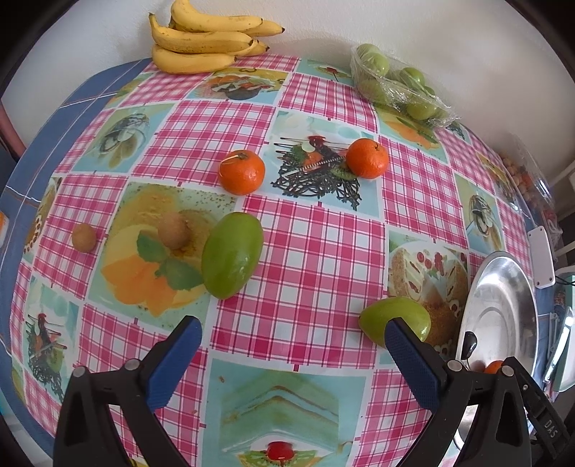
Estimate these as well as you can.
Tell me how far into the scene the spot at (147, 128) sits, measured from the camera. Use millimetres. Around 187 millimetres.
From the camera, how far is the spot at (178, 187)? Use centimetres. The spot at (178, 187) sits about 16.9 centimetres away.
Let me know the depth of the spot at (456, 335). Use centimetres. Depth: 16.3 centimetres.
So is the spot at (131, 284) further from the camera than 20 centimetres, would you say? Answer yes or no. No.
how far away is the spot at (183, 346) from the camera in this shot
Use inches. About 3.3 inches from the camera.
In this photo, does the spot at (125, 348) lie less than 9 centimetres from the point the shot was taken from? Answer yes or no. No.
